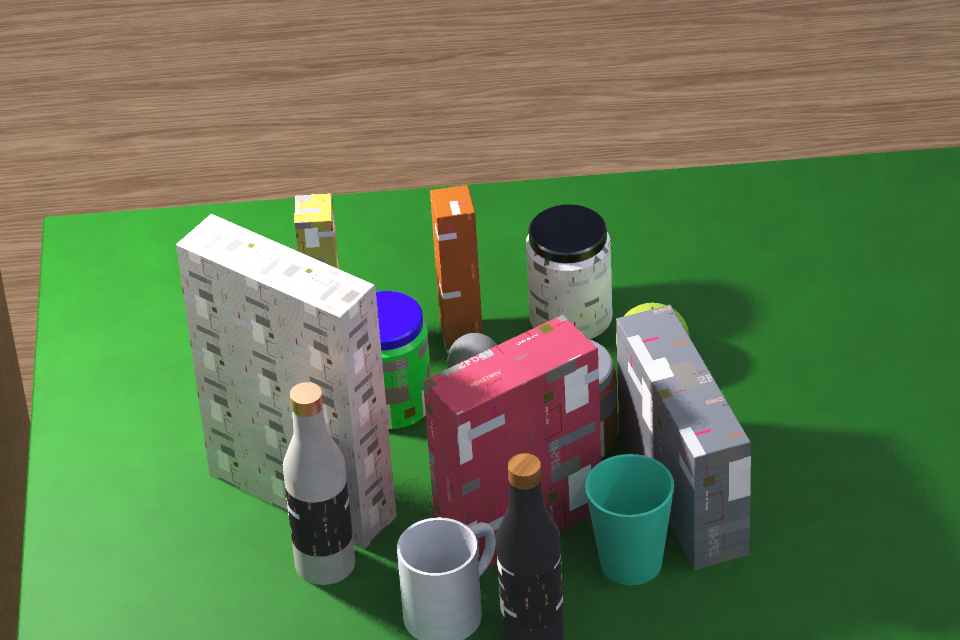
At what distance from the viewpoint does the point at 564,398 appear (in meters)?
3.027

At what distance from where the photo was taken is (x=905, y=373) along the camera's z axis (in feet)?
10.793

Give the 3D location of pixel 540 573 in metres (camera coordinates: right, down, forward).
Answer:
(0.057, 0.237, 2.941)

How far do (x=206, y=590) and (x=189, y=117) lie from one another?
1845 millimetres

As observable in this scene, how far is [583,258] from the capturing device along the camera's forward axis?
3.271m

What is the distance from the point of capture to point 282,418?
3.085 metres

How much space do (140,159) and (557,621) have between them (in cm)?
194.5

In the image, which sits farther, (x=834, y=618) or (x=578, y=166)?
(x=578, y=166)

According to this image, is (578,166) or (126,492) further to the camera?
(578,166)

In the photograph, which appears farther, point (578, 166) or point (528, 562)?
point (578, 166)

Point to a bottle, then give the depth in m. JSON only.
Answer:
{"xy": [317, 493], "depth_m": 3.019}

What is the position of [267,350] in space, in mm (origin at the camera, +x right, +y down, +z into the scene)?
(-205, 29, 3032)

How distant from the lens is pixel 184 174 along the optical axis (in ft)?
15.564

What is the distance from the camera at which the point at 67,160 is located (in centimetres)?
478.2

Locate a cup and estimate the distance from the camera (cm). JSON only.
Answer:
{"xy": [630, 515], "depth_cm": 300.3}

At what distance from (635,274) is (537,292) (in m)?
0.158

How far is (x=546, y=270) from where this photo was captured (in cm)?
328.2

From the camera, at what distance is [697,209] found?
11.497 feet

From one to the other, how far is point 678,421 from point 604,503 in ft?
0.396
